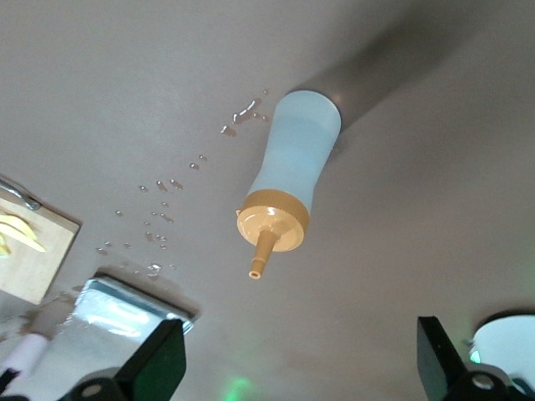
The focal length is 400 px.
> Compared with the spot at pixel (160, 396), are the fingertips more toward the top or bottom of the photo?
top
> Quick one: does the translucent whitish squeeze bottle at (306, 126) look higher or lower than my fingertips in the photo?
higher
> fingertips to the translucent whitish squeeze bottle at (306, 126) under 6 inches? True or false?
false
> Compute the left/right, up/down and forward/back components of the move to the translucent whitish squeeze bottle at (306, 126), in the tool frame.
left 0.3 inches, then up 3.3 inches, then forward 8.2 inches
